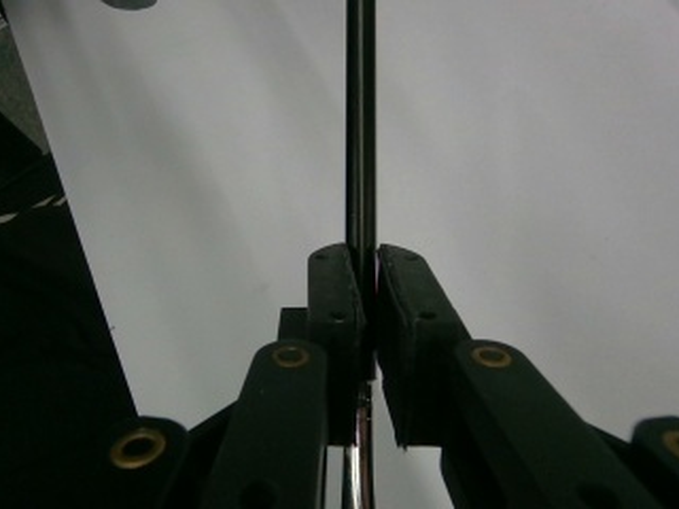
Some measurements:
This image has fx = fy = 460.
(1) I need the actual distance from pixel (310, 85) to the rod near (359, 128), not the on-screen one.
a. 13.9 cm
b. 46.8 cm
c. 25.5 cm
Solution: a
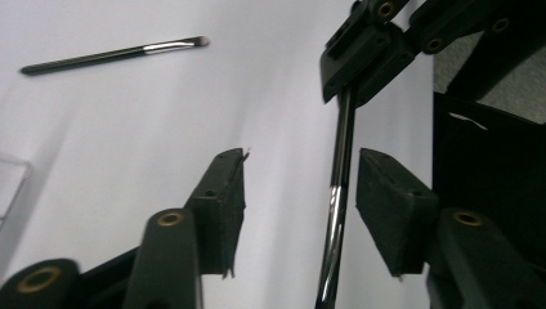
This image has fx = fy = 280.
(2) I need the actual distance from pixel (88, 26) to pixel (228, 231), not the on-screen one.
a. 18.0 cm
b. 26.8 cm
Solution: b
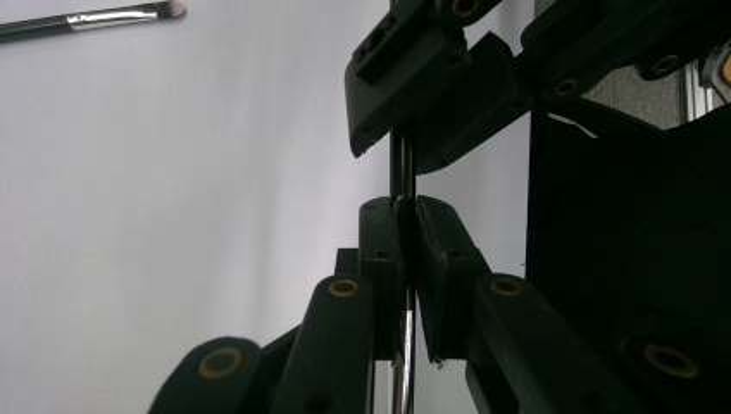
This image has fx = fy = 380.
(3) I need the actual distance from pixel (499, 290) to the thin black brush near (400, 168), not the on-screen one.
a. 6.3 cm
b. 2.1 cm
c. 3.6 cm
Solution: c
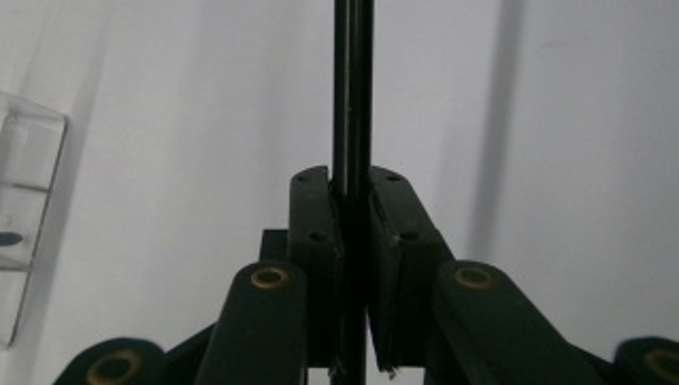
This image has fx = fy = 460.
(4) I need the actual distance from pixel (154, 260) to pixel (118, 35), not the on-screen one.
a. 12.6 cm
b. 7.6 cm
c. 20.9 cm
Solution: a
